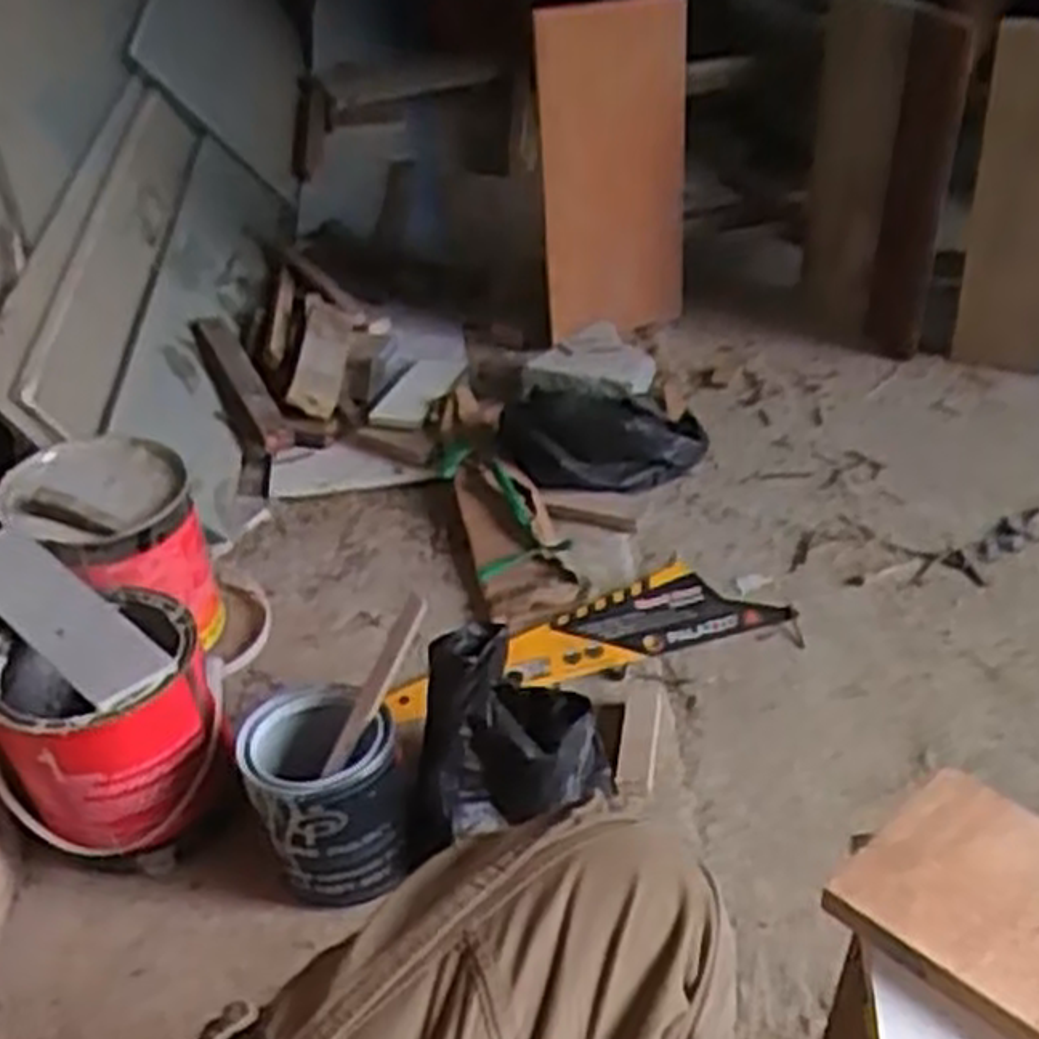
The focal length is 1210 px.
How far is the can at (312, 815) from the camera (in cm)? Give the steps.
Edges: (329, 684), (329, 907)
Real span ≈ 16.1 cm
Span in pixels = 907 - 684 = 223 px
Depth = focal length · real span / span in pixels = 1210 · 16.1 / 223 = 87.4 cm
